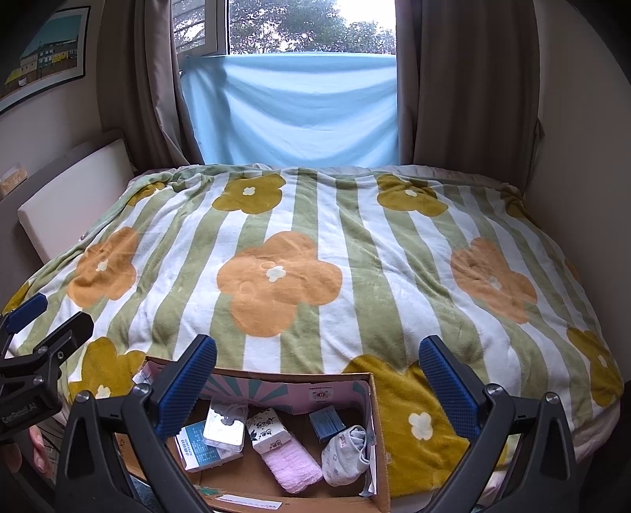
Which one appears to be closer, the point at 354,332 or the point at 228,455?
the point at 228,455

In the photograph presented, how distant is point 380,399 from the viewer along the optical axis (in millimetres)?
308

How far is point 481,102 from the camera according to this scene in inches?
26.71

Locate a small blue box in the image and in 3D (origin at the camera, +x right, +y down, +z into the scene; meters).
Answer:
(327, 422), at (0.014, 0.189, 0.257)

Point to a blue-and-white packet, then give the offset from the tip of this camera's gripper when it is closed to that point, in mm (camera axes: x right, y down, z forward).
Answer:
[199, 446], offset (-156, 198, 102)

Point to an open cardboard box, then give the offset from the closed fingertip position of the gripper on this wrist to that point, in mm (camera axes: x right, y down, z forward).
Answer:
[379,434], offset (61, 124, 62)

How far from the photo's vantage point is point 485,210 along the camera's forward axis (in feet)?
2.362

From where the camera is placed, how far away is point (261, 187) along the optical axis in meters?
0.796

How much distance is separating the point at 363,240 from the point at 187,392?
21.48 inches

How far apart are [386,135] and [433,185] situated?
0.424 m

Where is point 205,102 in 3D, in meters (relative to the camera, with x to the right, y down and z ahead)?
(-0.574, -0.873, 0.941)

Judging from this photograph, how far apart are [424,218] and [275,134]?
0.857 metres

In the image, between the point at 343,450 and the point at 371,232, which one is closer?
the point at 343,450

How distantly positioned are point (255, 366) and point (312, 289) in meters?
0.185

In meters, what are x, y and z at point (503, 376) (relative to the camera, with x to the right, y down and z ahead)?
(0.307, 0.175, 0.280)

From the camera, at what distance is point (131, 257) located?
54.5 cm

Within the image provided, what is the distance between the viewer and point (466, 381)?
0.070 meters

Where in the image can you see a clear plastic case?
(225,424)

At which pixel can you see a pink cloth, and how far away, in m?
(294, 468), 0.214 m

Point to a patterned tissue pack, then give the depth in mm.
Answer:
(270, 428), 248 mm

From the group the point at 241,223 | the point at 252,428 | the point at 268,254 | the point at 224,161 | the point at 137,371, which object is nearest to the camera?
the point at 252,428

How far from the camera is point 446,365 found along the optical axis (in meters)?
0.083

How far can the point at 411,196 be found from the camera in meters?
0.733
